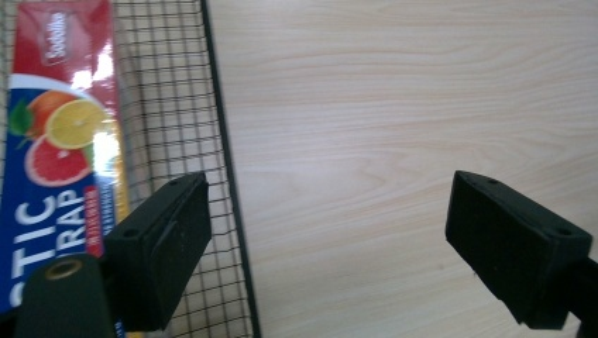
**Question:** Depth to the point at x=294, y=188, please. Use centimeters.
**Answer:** 26.3cm

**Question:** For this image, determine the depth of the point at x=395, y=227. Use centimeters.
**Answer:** 27.7cm

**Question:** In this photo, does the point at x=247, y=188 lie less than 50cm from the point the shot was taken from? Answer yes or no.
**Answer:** yes

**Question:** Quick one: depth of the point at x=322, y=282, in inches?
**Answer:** 9.9in

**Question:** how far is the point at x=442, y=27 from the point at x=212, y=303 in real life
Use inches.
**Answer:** 14.4in

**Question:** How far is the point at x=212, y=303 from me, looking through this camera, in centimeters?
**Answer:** 22.9cm

